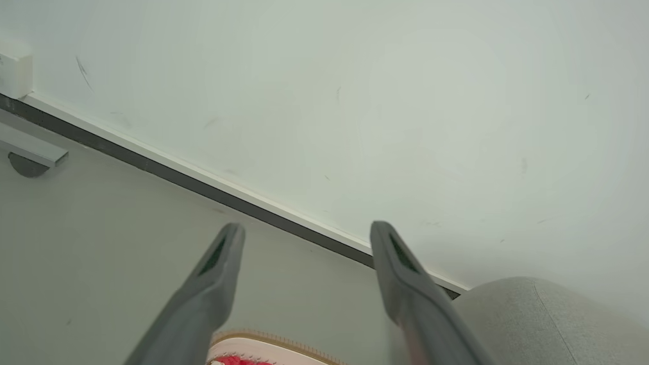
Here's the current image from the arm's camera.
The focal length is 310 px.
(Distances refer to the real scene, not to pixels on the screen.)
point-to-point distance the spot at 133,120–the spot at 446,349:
76.1 cm.
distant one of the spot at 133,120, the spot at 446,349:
The spot at 133,120.
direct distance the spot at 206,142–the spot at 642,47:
83.6 cm.
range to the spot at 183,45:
57.9 cm.
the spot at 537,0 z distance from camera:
54.0 cm.
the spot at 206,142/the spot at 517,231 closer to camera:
The spot at 206,142.
